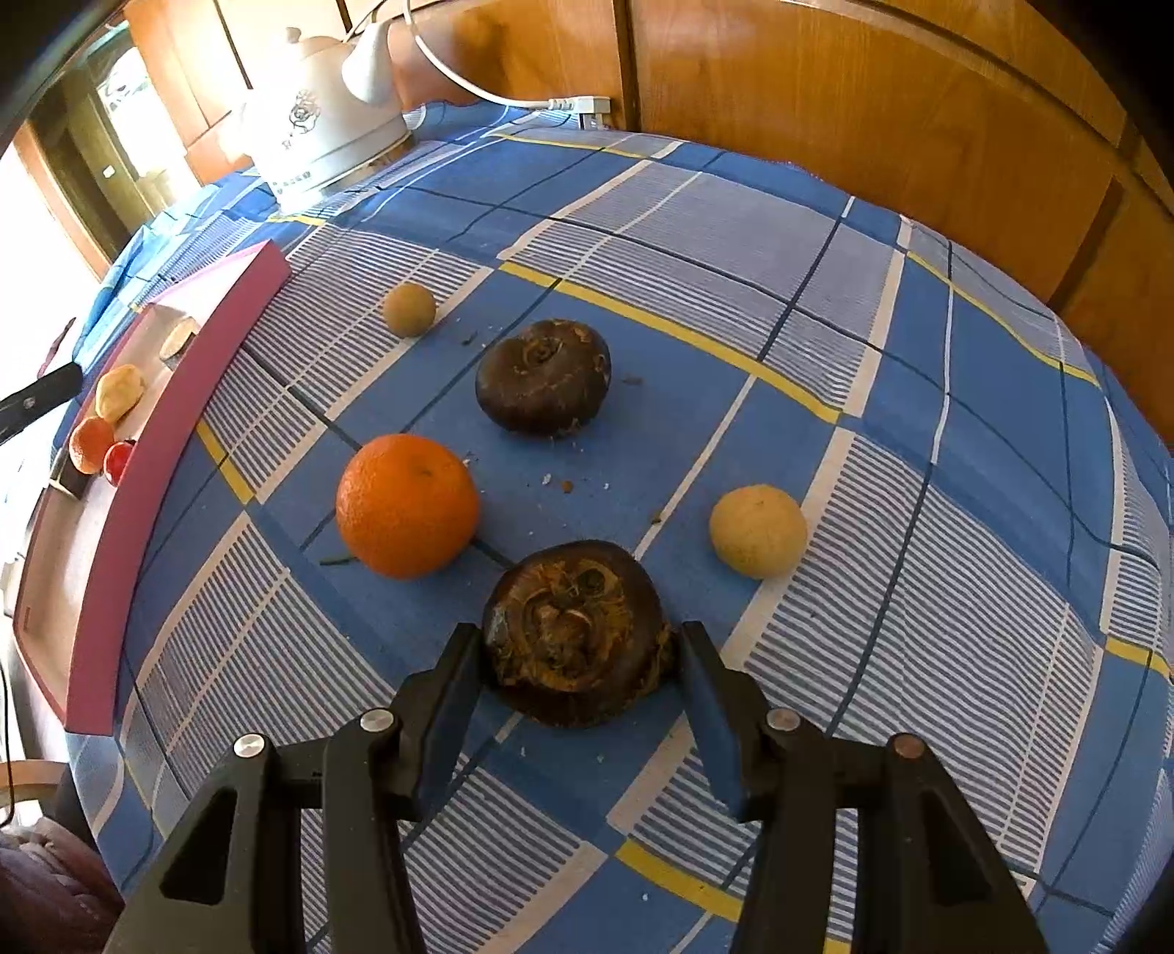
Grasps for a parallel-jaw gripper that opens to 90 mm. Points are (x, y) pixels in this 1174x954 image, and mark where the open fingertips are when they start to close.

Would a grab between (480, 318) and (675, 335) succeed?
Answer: No

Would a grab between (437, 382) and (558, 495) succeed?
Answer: No

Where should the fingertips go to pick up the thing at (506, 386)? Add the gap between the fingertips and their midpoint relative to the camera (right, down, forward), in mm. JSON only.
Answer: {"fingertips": [[450, 412], [643, 367]], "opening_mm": 68, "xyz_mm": [-11, -42, 148]}

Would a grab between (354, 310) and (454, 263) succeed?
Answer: No

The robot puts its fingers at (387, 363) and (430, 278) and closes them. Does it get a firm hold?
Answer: Yes

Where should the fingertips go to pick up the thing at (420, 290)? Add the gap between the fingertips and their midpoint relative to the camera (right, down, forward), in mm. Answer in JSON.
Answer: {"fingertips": [[357, 340], [467, 289]], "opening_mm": 54, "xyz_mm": [-73, -88, 175]}

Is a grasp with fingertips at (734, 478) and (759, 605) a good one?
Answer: Yes

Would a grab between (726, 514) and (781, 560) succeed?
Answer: No

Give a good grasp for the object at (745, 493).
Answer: [[685, 484], [819, 591]]

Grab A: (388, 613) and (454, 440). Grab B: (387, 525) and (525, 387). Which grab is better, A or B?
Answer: A

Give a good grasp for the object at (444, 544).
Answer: [[351, 598], [492, 448]]

